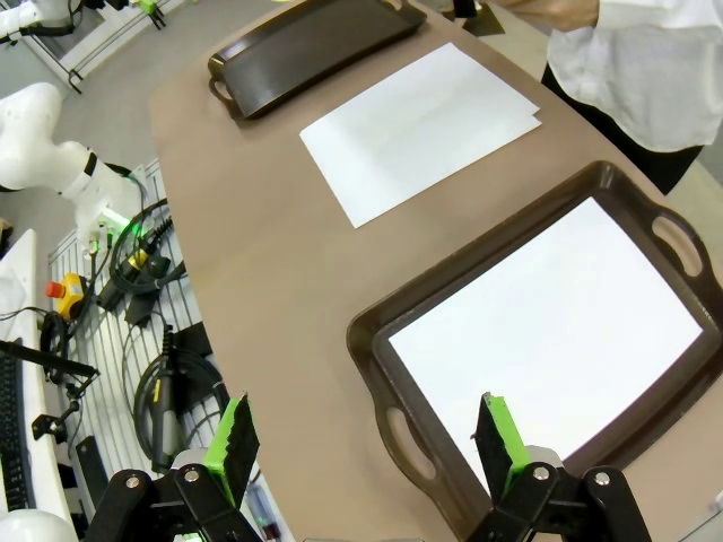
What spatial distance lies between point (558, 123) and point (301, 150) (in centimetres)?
37.9

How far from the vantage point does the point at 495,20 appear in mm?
1712

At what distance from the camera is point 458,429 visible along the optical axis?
1.287 feet

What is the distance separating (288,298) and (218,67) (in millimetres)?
556

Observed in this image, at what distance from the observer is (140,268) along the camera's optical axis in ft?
2.493

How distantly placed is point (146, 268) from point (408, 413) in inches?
24.56

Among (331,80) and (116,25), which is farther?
(116,25)

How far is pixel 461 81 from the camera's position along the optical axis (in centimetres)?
56.5

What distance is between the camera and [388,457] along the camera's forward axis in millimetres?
401

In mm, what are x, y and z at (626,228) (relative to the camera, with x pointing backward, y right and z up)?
(-416, 314, 64)

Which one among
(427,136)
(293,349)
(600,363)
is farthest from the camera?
(427,136)

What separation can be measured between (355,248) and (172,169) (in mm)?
406

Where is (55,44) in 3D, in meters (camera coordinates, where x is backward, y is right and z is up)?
(-2.642, -3.017, 2.326)

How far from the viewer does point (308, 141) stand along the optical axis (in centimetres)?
59.4

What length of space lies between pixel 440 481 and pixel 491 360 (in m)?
0.137

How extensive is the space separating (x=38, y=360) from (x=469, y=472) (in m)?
0.651

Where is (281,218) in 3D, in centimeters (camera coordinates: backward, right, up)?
(-55.2, -11.4, 8.8)

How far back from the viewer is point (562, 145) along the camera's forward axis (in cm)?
48.2

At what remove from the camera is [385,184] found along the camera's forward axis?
528 mm

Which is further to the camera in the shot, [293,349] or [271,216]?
[271,216]

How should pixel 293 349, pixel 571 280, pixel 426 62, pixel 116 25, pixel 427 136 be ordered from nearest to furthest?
pixel 571 280
pixel 293 349
pixel 427 136
pixel 426 62
pixel 116 25

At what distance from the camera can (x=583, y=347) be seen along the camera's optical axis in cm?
38.6

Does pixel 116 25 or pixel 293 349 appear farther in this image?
pixel 116 25
